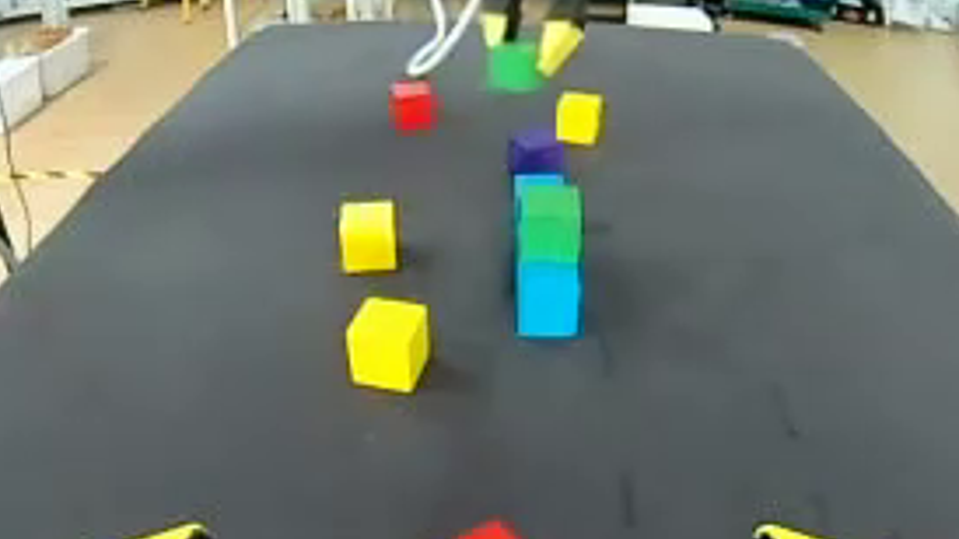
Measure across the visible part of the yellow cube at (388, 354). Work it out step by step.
True size ≈ 4.3 cm
Edges: (388, 299), (388, 390)
Size in pixels = 390 − 299 = 91 px
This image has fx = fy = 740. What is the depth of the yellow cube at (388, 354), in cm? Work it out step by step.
Distance = focal length × true size ÷ size in pixels = 740 × 4.3 ÷ 91 = 35.0 cm
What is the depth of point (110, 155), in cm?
232.5
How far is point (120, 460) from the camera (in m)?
0.298
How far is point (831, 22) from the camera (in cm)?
397.3
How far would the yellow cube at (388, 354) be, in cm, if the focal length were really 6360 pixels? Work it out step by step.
Distance = focal length × true size ÷ size in pixels = 6360 × 4.3 ÷ 91 = 300.5 cm
